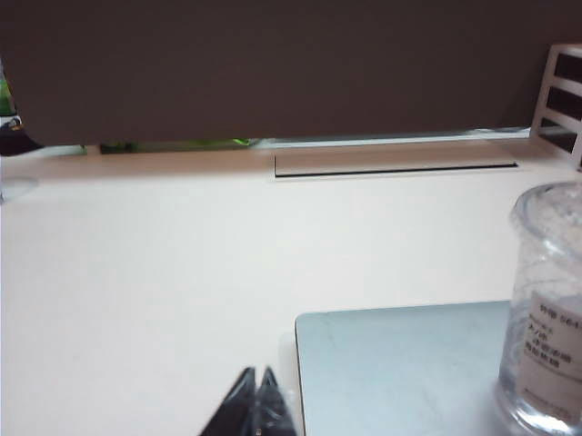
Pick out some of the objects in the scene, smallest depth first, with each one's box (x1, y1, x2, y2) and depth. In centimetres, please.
clear plastic cup: [496, 183, 582, 436], 20.9 cm
silver laptop: [296, 302, 508, 436], 26.8 cm
black monitor: [0, 0, 582, 144], 64.8 cm

